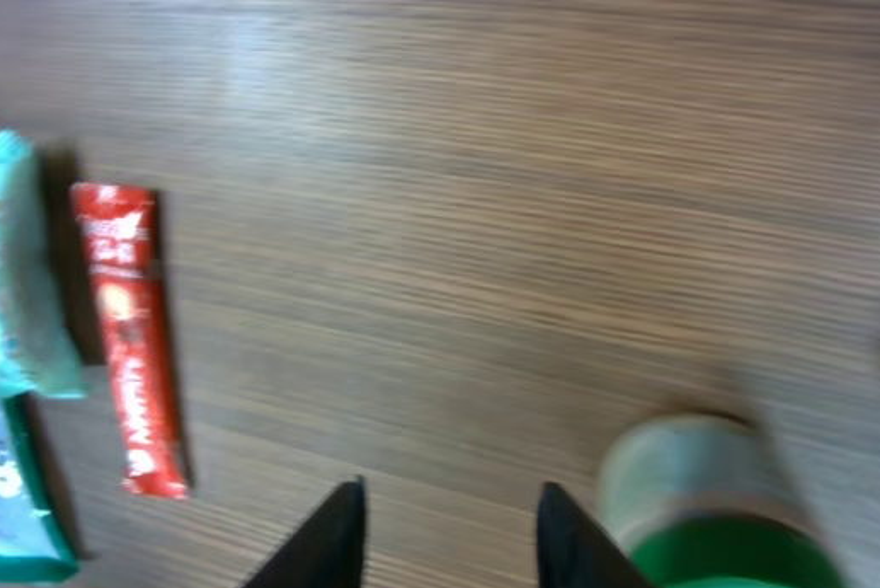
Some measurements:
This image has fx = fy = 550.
(1) If the arm adds an item to the left end of the row formed by the packet located at (113, 207) and the smooth green plastic lid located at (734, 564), which one does it go next to, the packet located at (113, 207) or the smooth green plastic lid?
Solution: the packet
(2) Relative to the smooth green plastic lid, does the packet located at (113, 207) belong to the foreground or the background of the shot?
Solution: the background
(3) If you set aside whichever of the packet located at (113, 207) and the smooth green plastic lid is farther from the camera, is the packet located at (113, 207) what remains?
Solution: no
(4) If x increases rightward in the image, is the image x of the packet located at (113, 207) minus the image x of the smooth green plastic lid positive or negative?
Solution: negative
